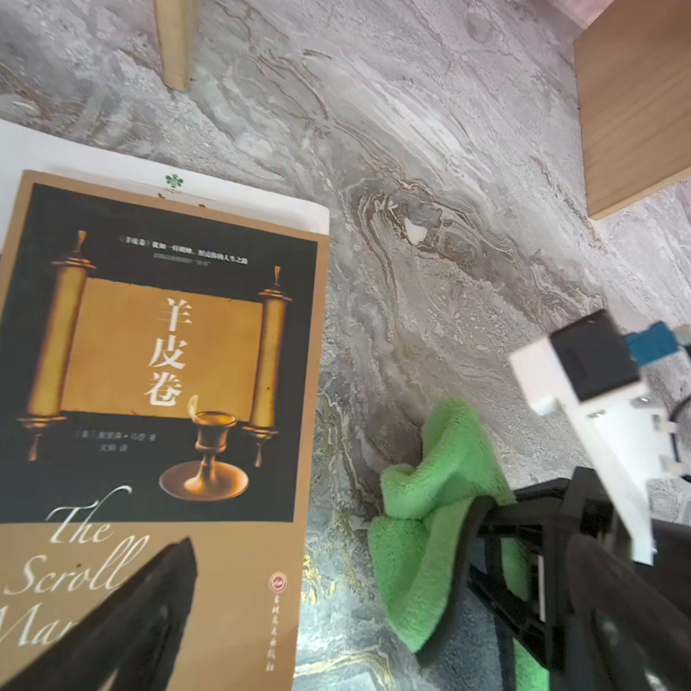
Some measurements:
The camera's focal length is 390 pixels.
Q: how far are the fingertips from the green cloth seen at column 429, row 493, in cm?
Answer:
11.1 cm.
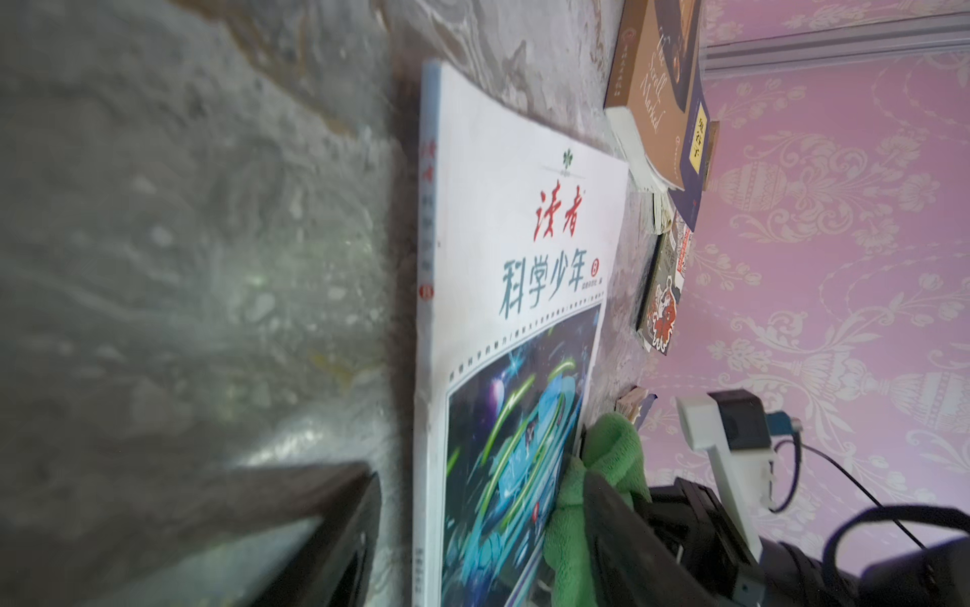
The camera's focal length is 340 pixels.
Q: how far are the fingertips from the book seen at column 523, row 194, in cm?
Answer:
9.5 cm.
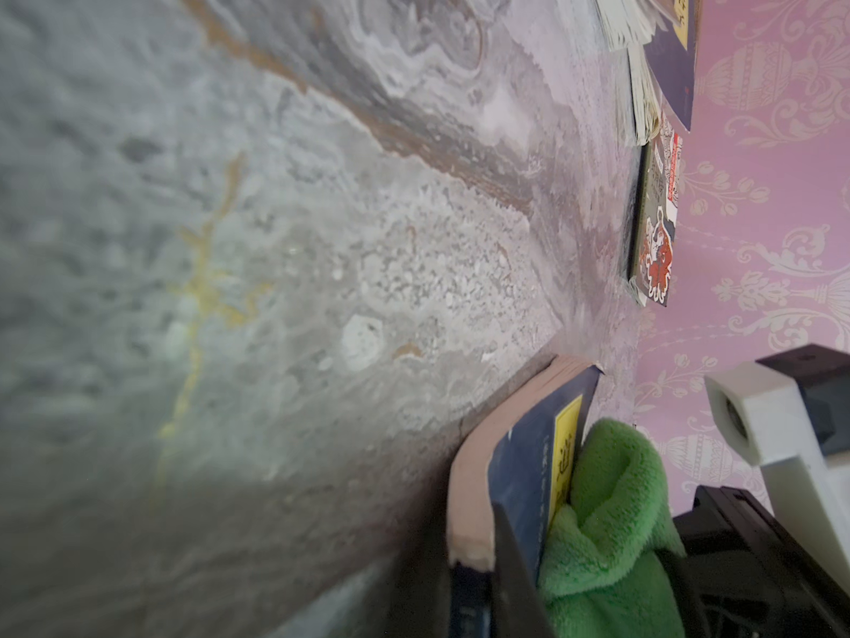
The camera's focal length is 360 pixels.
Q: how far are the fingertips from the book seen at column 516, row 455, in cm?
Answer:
2.6 cm.
